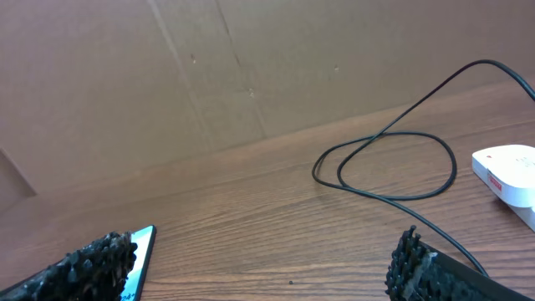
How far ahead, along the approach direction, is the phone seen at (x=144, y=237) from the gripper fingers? 0.274 meters
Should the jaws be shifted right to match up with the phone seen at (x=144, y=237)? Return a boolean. false
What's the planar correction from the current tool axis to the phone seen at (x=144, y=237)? left by 0.203 meters, down by 0.247 meters
